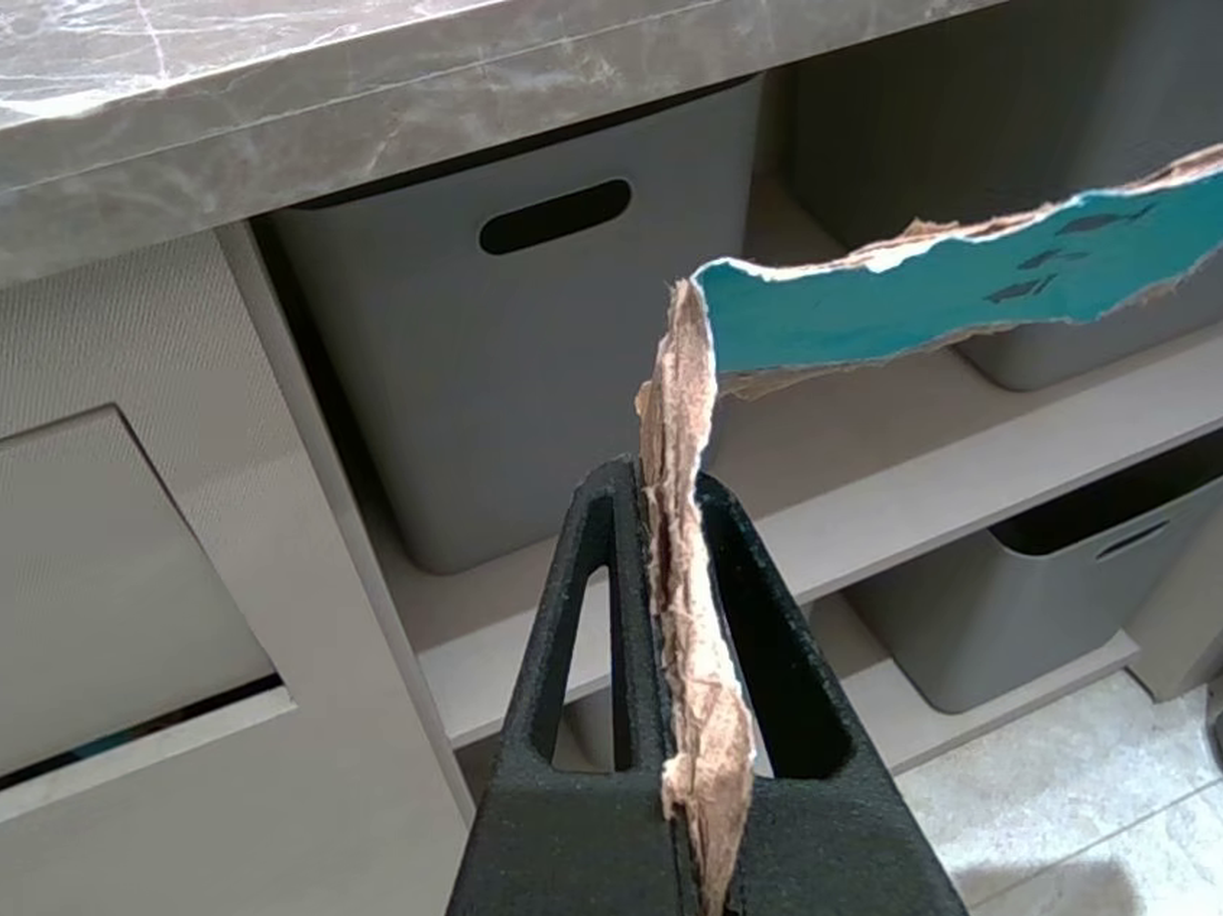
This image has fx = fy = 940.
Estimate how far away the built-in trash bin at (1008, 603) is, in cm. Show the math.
True size ~ 32.0 cm
Endpoints: (893, 655), (1206, 516)
Apparent size = sqrt((1206 - 893)**2 + (655 - 516)**2) = 342 px
Depth = focal length * true size / apparent size = 940 * 32.0 / 342 = 88.0 cm
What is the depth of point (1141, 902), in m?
0.92
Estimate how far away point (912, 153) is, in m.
0.72
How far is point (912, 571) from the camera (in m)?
0.92
